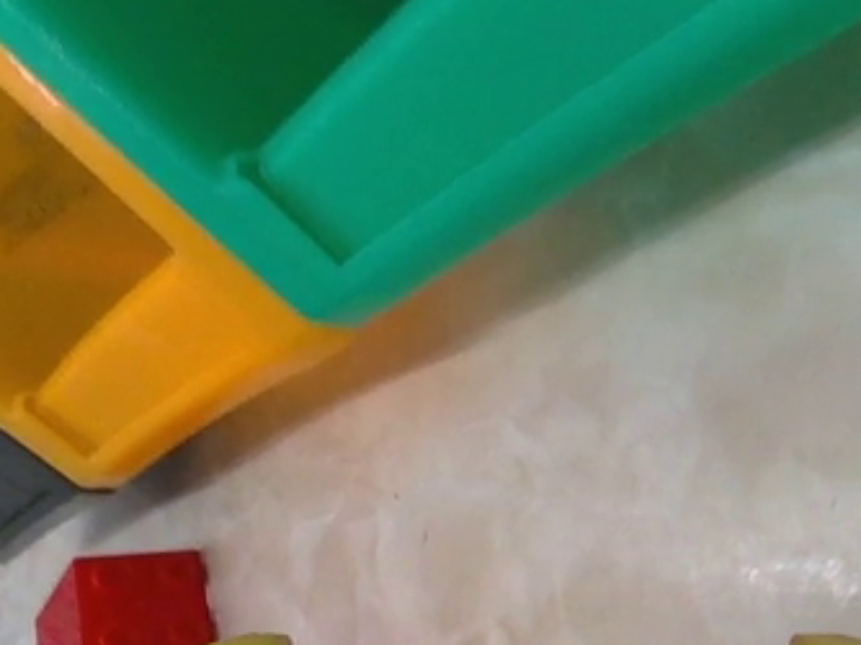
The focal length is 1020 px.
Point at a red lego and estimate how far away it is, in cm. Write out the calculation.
Location: (127, 612)
Edges: (37, 635), (204, 582)
Span in the image = sqrt((204 - 37)**2 + (635 - 582)**2) = 175 px
Physical span ~ 4.6 cm
Distance = focal length * physical span / span in the image = 1020 * 4.6 / 175 = 26.8 cm
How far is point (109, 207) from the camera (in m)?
0.258
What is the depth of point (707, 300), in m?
0.137
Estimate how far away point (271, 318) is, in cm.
15.8
